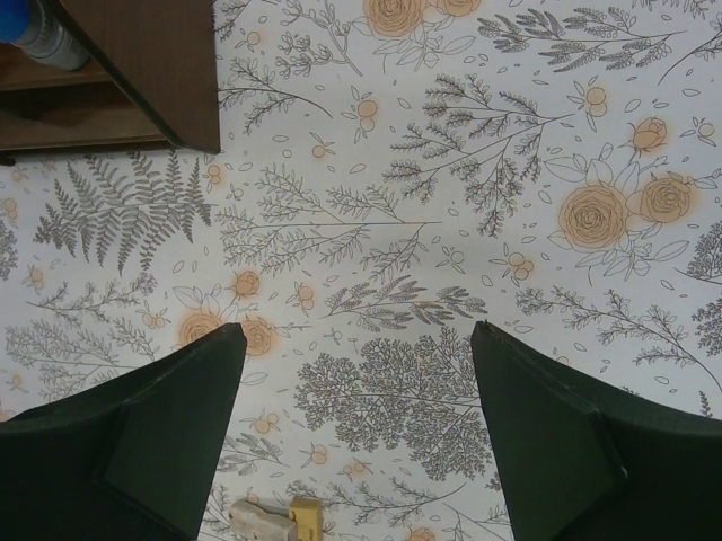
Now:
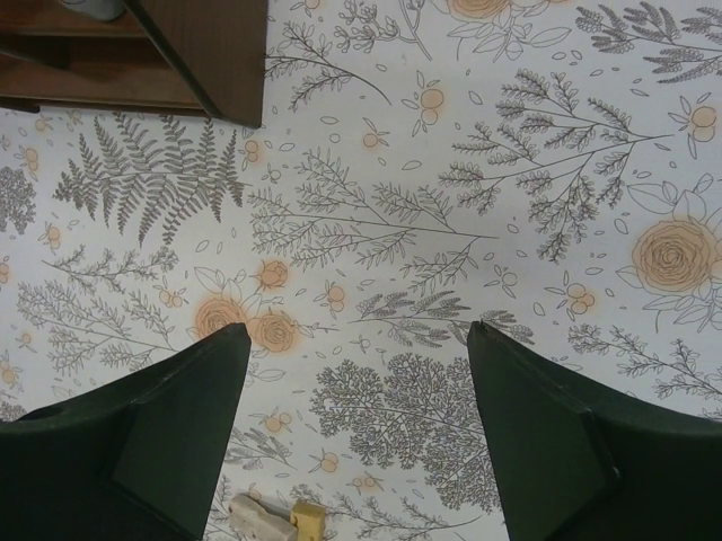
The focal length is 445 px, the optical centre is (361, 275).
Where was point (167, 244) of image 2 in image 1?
[145, 269]
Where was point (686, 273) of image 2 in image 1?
[606, 230]
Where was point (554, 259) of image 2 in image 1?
[493, 234]
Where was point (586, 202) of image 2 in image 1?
[511, 180]
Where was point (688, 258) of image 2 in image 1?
[605, 217]
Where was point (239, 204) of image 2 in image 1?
[208, 224]
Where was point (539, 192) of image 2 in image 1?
[471, 177]
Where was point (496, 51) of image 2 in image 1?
[416, 62]
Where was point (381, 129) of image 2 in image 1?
[327, 140]
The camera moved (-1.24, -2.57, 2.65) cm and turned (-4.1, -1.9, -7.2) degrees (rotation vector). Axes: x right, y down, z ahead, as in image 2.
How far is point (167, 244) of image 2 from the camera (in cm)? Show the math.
Same point in image 1: (145, 269)
Lens distortion: small
With the camera's turn undone = (145, 269) rotated by (4.1, 1.9, 7.2) degrees = (166, 212)
Parallax in y = 212 - 244 = -32 px
Pixels from centre = 212 - 275 = -63 px
Depth = (focal length × move down - pixels from centre × move ahead) / parallax = (445 × (-2.57) - (-63) × 2.65) / (-32) = (-1143.65 - (-166.95)) / (-32) = -976.7 / (-32) = 30.5 cm
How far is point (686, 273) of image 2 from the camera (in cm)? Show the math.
Same point in image 1: (606, 230)
Lens distortion: small
With the camera's turn undone = (606, 230) rotated by (4.1, 1.9, 7.2) degrees = (633, 229)
Parallax in x = 633 - 686 = -53 px
Pixels from centre = 633 - 361 = 272 px
Depth = (focal length × move right - pixels from centre × move ahead) / parallax = (445 × (-1.24) - 272 × 2.65) / (-53) = (-551.8 - 720.8) / (-53) = -1272.6 / (-53) = 24.0 cm
